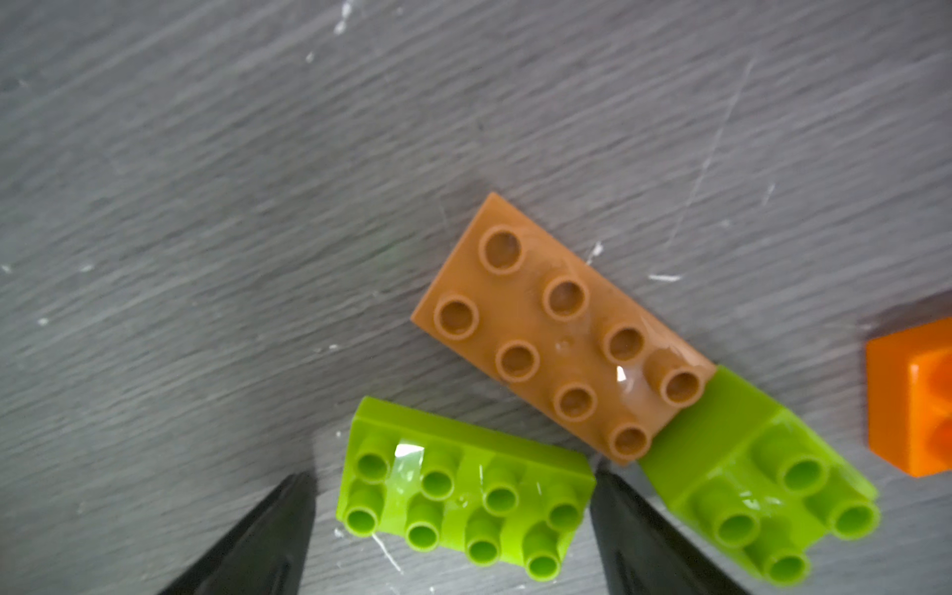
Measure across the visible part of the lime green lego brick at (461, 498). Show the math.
Real span: about 3.0 cm
Opposite edges: (448, 547), (480, 428)
Apparent span = sqrt((480 - 448)^2 + (547 - 428)^2) = 123 px
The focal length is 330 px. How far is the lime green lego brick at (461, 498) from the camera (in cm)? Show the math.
Depth = focal length * real span / apparent span = 330 * 3.0 / 123 = 8.0 cm
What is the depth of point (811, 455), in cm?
6.3
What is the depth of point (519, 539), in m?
0.085
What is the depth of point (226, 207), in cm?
7.7
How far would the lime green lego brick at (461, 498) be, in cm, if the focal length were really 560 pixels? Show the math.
Depth = focal length * real span / apparent span = 560 * 3.0 / 123 = 13.7 cm
